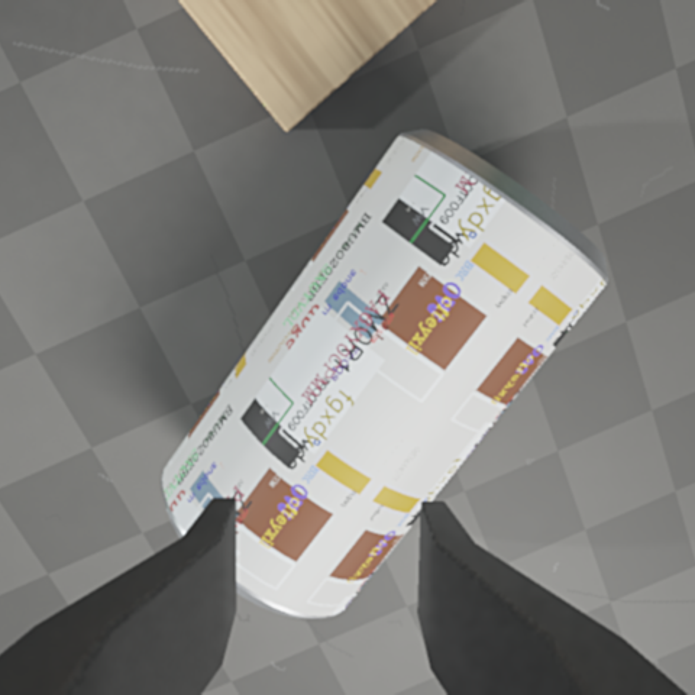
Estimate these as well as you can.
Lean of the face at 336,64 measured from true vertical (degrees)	90
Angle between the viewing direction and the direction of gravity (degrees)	21
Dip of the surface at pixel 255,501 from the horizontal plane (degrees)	30
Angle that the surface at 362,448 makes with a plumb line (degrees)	82
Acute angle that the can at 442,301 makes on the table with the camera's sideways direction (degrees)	54
